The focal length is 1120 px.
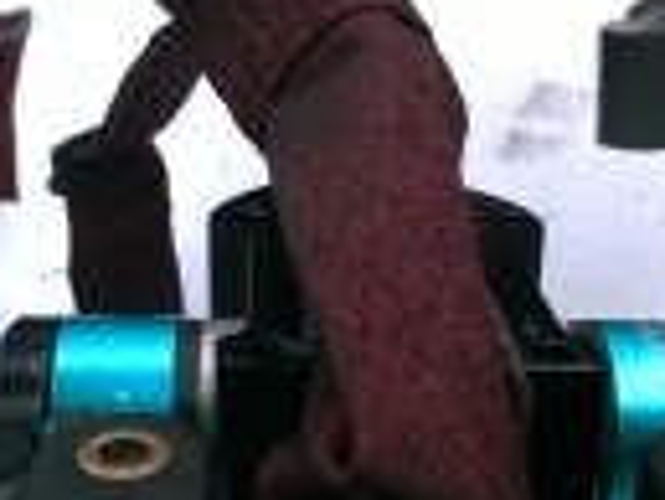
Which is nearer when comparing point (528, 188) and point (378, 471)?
point (378, 471)

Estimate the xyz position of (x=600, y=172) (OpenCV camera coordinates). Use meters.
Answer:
(0.091, -0.027, 0.390)

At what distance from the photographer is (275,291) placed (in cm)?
9.3

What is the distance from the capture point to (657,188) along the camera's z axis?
0.386m

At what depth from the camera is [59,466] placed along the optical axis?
0.071 m

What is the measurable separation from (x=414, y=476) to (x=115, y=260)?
93 mm

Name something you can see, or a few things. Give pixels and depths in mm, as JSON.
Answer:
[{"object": "fabric", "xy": [337, 100], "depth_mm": 88}]

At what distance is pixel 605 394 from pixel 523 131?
0.328m

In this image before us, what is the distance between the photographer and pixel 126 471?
71mm

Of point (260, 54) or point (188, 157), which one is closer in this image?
point (260, 54)

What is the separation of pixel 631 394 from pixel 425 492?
0.73 inches

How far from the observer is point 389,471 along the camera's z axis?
7.7 cm

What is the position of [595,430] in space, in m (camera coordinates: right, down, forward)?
(0.020, 0.014, 0.086)

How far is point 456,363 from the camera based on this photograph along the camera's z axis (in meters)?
0.081

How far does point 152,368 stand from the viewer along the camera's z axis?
86 millimetres

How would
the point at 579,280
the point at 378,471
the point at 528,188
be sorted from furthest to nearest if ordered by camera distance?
1. the point at 528,188
2. the point at 579,280
3. the point at 378,471

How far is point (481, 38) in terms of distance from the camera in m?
0.450
